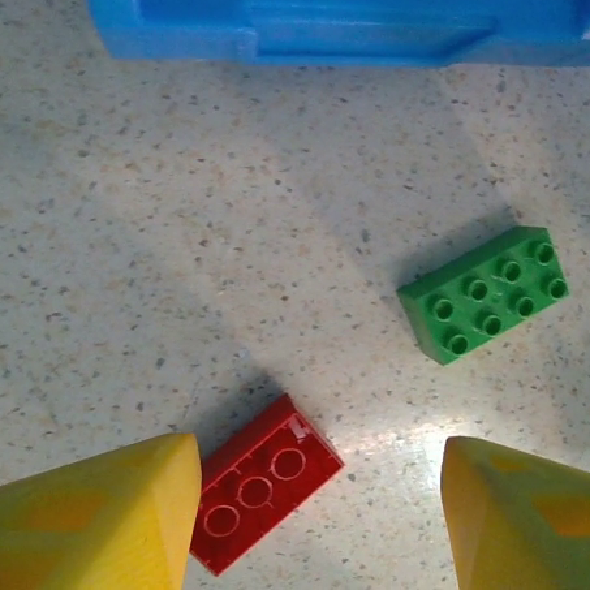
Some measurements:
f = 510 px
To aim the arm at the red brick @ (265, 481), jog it two centimetres left and eight centimetres down.
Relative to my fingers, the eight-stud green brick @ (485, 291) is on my right.
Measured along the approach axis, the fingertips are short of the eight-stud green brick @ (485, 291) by eleven centimetres.
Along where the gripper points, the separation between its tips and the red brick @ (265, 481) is seven centimetres.
